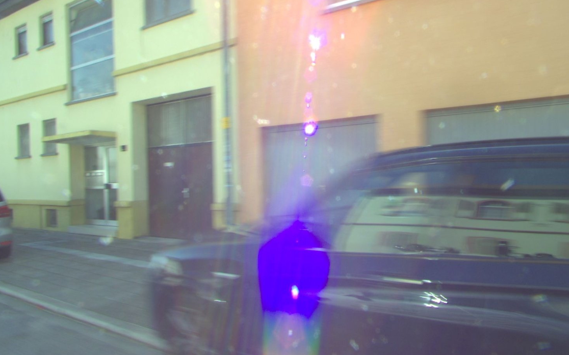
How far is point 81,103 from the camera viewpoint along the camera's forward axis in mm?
10537

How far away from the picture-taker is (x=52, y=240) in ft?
31.6

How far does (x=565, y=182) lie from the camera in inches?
63.5

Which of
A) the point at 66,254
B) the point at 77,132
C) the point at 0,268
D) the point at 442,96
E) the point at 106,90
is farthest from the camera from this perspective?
the point at 106,90

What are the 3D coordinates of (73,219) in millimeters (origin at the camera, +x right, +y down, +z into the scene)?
(-5913, 1127, 10938)

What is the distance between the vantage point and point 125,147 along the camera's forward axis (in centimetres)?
954

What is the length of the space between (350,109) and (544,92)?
2.71m

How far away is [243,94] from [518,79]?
4.66 metres

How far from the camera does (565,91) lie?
15.5 ft

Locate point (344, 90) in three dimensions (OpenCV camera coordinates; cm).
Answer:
(101, -139, 638)

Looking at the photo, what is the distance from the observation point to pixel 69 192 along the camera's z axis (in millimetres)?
10912

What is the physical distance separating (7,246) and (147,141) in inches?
143

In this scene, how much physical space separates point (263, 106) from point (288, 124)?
2.25ft

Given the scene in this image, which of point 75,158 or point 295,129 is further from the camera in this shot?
point 75,158

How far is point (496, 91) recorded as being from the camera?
5146 mm

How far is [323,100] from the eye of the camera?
656 cm

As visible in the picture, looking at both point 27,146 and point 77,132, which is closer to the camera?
point 77,132

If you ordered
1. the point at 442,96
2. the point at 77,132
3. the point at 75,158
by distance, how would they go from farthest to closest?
the point at 75,158
the point at 77,132
the point at 442,96

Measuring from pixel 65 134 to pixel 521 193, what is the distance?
10358 mm

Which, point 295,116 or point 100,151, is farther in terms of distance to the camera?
point 100,151

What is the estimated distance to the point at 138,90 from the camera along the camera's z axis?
9.27m

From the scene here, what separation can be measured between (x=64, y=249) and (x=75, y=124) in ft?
12.9

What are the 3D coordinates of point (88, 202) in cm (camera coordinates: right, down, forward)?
(-570, 69, 1136)
